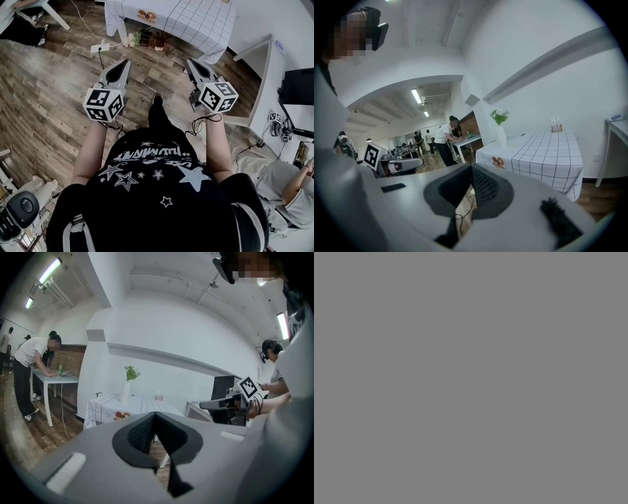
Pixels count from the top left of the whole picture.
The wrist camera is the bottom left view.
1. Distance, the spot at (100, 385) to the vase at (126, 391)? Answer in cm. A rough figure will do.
85 cm
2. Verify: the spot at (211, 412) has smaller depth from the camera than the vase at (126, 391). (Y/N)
Y
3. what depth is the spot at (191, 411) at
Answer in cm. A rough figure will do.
117 cm
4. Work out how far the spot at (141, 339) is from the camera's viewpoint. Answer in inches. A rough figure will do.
43 in
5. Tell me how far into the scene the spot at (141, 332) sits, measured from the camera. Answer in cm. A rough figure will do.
110 cm
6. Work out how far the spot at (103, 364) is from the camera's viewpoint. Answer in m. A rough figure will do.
1.09 m
